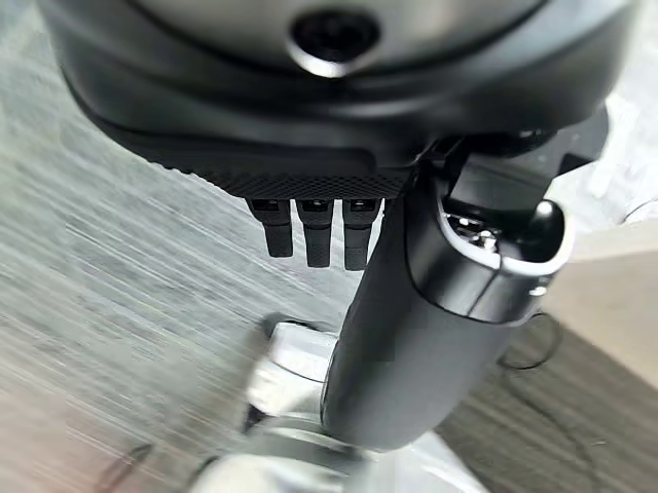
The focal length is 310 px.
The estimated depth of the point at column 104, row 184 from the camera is 54cm.
